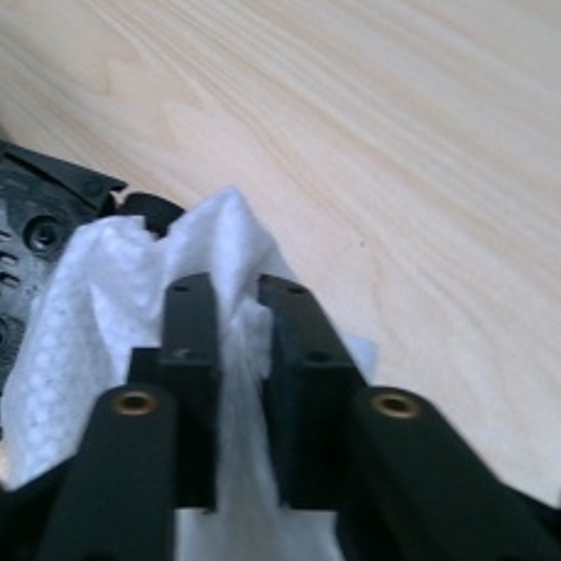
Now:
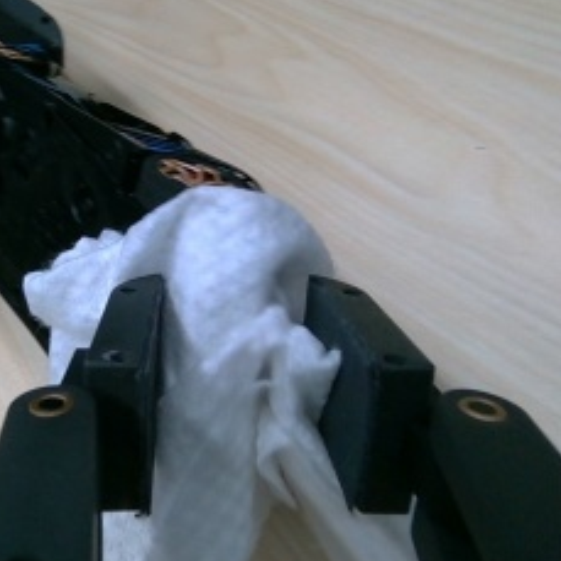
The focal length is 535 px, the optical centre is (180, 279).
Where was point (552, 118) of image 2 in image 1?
[423, 225]
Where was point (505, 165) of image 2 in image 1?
[383, 266]
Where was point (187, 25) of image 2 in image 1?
[74, 36]
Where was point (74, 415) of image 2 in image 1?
on the gripper
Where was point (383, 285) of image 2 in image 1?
hidden
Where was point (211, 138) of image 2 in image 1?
hidden
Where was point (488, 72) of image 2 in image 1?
[372, 164]
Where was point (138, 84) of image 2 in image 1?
[13, 95]
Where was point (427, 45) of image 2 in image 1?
[319, 121]
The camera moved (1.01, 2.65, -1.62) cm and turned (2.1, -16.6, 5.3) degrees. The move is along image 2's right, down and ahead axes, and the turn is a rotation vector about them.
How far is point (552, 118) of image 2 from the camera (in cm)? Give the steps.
Same point in image 1: (423, 225)
Lens distortion: small
Corrected for the turn = (423, 225) rotated by (-2.1, 16.6, -5.3) degrees = (637, 201)
Parallax in x = 637 - 552 = 85 px
Pixels from centre = 637 - 180 = 457 px
Depth = (focal length · move right - pixels from centre · move ahead) / parallax = (535 · 1.01 - 457 · (-1.62)) / 85 = (540.35 - (-740.34)) / 85 = 1280.69 / 85 = 15.1 cm
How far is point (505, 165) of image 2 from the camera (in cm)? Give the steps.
Same point in image 1: (383, 266)
Lens distortion: small
Corrected for the turn = (383, 266) rotated by (-2.1, 16.6, -5.3) degrees = (587, 255)
Parallax in y = 255 - 165 = 90 px
Pixels from centre = 255 - 279 = -24 px
Depth = (focal length · move down - pixels from centre · move ahead) / parallax = (535 · 2.65 - (-24) · (-1.62)) / 90 = (1417.75 - 38.88) / 90 = 1378.87 / 90 = 15.3 cm
